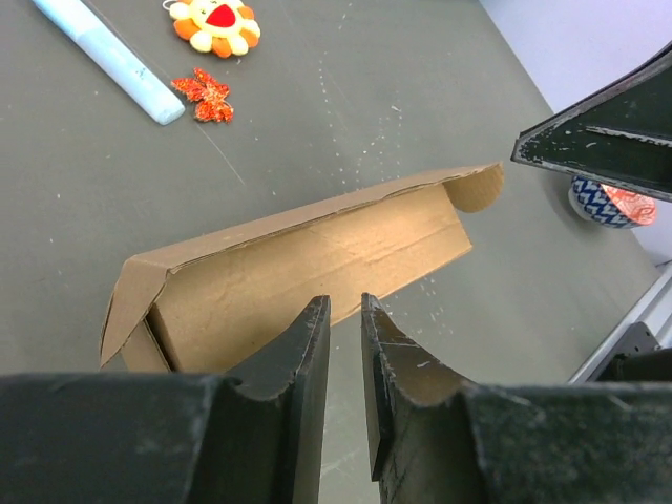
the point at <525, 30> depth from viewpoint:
651 mm
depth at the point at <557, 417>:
32 mm
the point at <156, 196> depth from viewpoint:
257 mm
